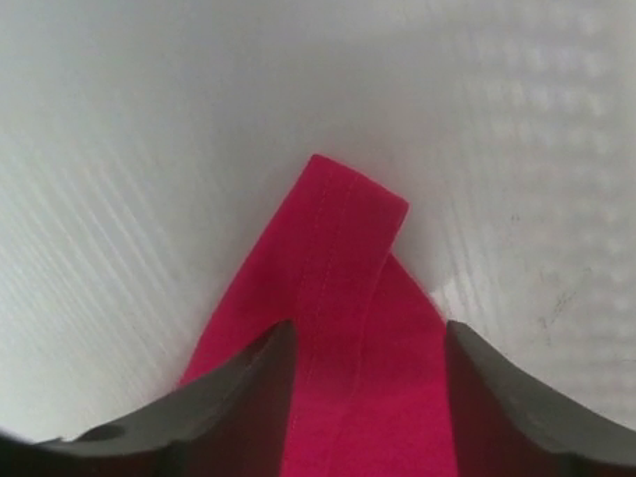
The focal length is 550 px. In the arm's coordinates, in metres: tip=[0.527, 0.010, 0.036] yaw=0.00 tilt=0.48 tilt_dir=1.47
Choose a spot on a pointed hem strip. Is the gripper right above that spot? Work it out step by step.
Pointed hem strip: pixel (356, 241)
Where the gripper would land: (362, 312)
Error right in the image ≈ -0.002 m
Error up in the image ≈ 0.023 m
Image right, in the arm's axes = (cos(yaw), sin(yaw)) = (cos(0.00), sin(0.00)) = (1.000, 0.000)
Image up, in the arm's axes = (-sin(yaw), cos(yaw)) = (0.000, 1.000)
Move = error right × image right + error up × image up = -0.002 × (1.000, 0.000) + 0.023 × (0.000, 1.000) = (-0.002, 0.023) m
Target = tip + move = (0.527, 0.010) + (-0.002, 0.023) = (0.525, 0.033) m
Distance to move = √((-0.002)² + 0.023²) = 0.023 m
Lined up (within 0.02 m)? 0.023 ≥ 0.02, so no
